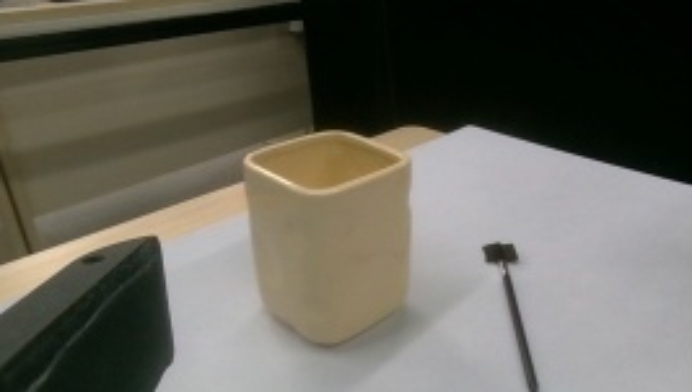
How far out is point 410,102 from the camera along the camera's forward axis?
4.824 ft

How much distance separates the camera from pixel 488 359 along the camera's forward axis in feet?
1.096

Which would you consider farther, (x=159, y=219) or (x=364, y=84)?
(x=364, y=84)

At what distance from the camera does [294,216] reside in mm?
310

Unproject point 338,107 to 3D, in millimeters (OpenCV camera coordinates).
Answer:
(-19, -250, 1619)

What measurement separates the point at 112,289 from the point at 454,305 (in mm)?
334

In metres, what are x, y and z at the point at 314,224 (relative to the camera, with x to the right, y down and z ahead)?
(-0.016, 0.016, 0.305)

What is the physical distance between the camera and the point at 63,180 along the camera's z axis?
1.482 metres

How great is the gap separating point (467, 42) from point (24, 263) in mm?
1005

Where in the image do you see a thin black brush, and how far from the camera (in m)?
(511, 312), 0.372 m

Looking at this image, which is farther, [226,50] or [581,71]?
[226,50]

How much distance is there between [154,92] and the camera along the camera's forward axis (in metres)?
1.593

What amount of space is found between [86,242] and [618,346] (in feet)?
1.475

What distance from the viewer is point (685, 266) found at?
418 mm

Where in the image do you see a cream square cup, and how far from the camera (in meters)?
(327, 229), 0.307 meters

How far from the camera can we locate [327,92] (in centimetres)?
158.7

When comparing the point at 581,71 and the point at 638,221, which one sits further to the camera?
the point at 581,71

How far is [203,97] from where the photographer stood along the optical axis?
5.617ft

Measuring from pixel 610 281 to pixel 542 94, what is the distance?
76.9 centimetres
